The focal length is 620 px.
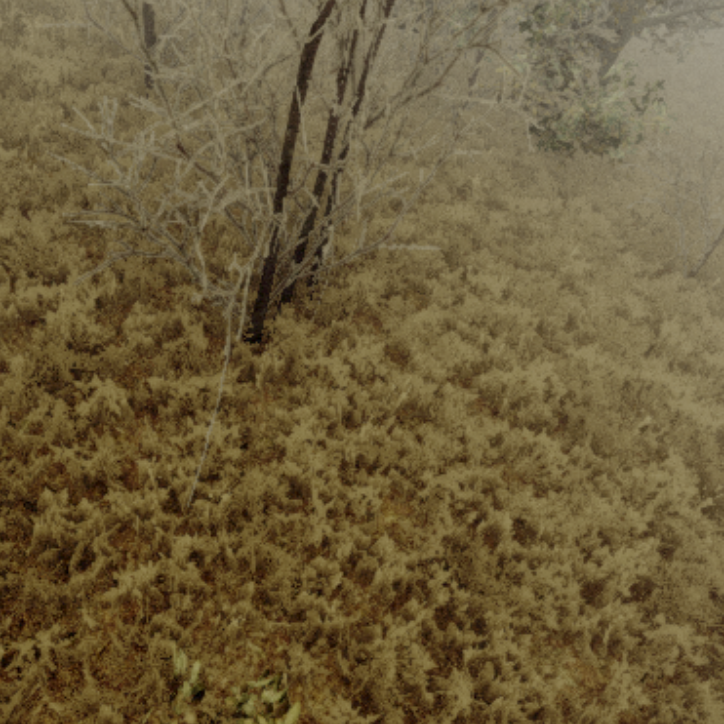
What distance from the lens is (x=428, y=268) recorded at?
9021mm

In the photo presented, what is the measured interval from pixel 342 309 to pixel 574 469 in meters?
3.33

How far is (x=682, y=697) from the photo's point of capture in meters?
5.58

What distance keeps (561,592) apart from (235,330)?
424 centimetres

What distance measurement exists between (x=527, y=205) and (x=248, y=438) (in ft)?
21.6

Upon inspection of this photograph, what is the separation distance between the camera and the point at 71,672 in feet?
14.9

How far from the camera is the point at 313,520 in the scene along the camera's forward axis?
5250mm

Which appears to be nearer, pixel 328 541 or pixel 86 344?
pixel 328 541

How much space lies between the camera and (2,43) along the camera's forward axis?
32.6 ft

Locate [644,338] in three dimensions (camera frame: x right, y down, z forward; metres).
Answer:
(4.00, -0.35, 8.81)

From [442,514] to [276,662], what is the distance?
1837 millimetres

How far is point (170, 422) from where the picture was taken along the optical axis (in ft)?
20.4

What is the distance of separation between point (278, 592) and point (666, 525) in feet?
14.0

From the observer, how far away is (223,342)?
7.24 m

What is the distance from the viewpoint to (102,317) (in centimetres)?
704

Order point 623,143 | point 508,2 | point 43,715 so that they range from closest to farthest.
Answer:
point 43,715
point 508,2
point 623,143

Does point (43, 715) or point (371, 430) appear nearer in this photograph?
point (43, 715)

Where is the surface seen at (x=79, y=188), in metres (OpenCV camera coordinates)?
(-3.65, -2.25, 7.95)

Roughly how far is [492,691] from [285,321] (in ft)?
13.4

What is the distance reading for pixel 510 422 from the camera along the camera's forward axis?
7.53m

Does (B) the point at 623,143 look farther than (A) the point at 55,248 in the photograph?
Yes

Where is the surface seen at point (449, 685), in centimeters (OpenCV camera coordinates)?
(68, 250, 498)

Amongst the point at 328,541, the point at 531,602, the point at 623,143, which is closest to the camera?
the point at 531,602
